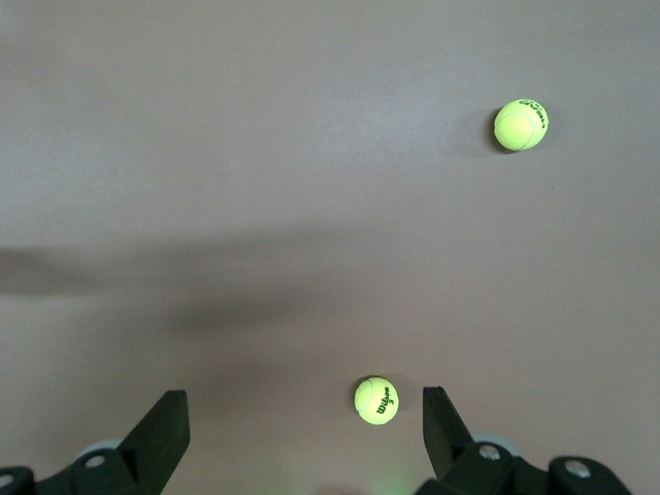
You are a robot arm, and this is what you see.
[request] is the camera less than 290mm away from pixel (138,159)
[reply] Nope.
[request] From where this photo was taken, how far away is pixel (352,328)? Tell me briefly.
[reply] Maybe 635mm.
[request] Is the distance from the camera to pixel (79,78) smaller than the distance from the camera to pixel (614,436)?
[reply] Yep.
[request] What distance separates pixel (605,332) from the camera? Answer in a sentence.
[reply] I'd say 632mm.
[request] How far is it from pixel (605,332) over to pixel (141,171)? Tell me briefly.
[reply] About 763mm, straight-line.
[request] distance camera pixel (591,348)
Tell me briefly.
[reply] About 637mm.
